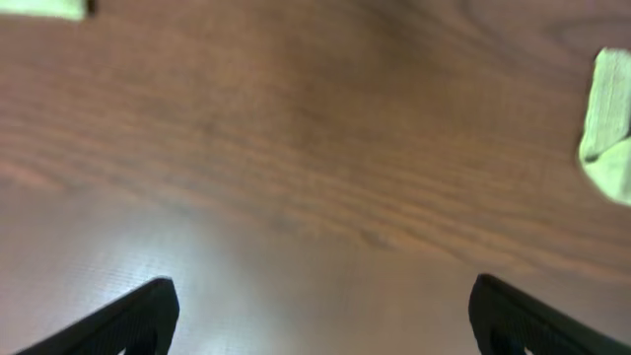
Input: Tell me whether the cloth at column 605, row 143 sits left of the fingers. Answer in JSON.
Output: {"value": false}
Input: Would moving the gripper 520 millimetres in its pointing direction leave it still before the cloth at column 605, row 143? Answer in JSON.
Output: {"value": false}
